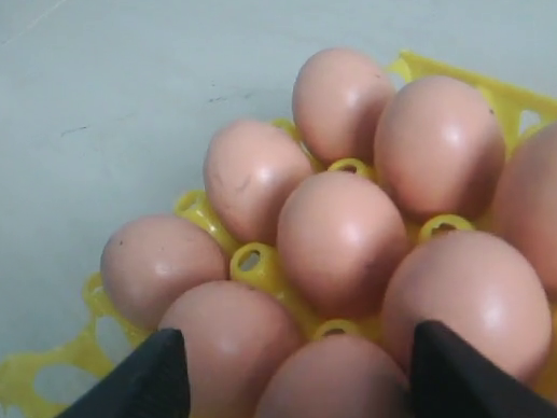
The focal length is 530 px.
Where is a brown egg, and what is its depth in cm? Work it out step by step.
Pixel: (440, 145)
Edge pixels: (440, 75), (440, 213)
Apparent size = 213 - 75 = 138 px
Actual size ~ 4.3 cm
Distance = focal length * actual size / apparent size = 530 * 4.3 / 138 = 16.5 cm
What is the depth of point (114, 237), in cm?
18.3
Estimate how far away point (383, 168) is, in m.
0.173
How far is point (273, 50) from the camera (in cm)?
36.9
